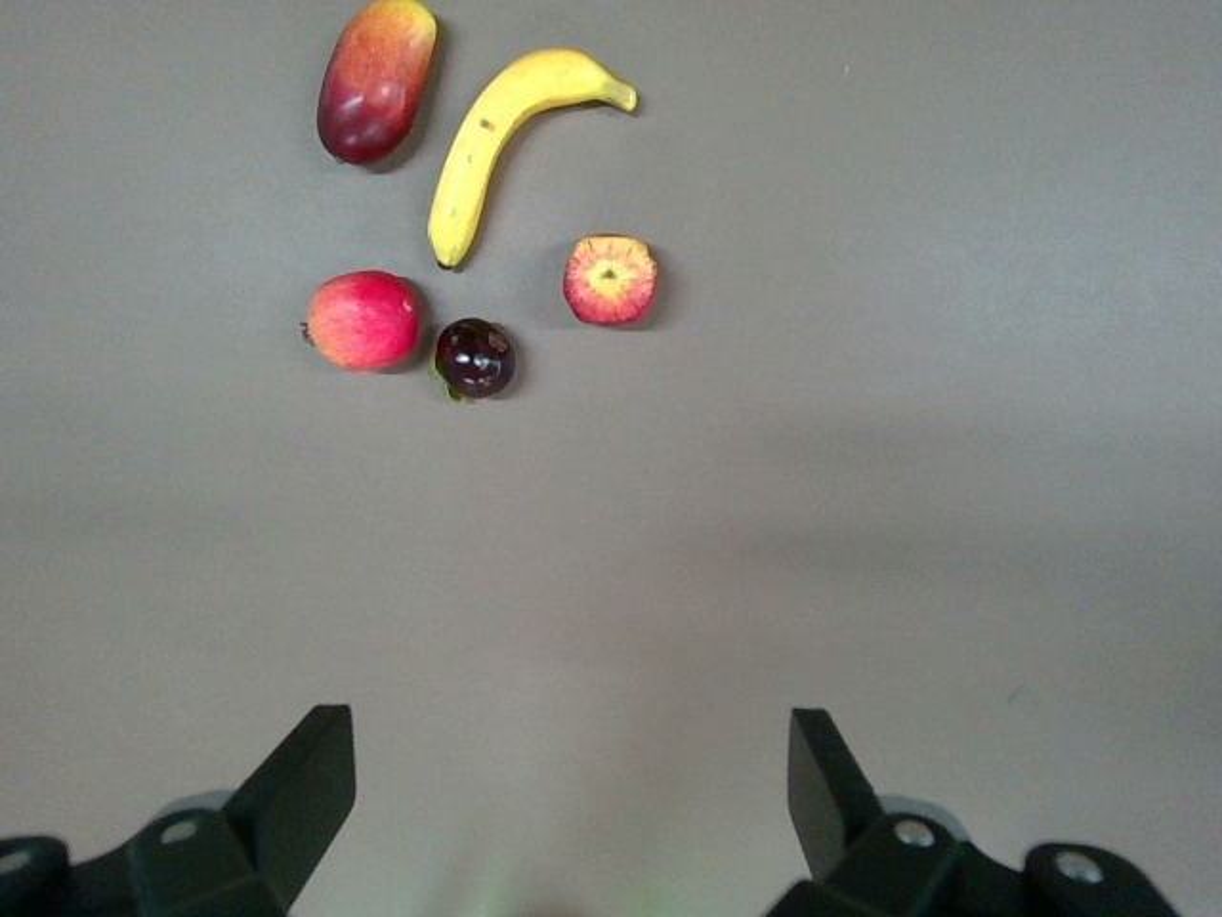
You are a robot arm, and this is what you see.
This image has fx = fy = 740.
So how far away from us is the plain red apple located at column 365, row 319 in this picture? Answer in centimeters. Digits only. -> 52.7
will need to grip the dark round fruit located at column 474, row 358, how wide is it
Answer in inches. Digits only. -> 2.3
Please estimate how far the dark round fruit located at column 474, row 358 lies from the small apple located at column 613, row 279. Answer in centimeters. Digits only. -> 11.8
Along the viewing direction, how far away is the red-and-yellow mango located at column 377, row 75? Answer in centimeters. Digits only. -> 51.1
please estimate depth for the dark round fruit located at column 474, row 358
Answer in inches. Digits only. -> 21.5
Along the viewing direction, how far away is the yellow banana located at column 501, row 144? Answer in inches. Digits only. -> 21.4
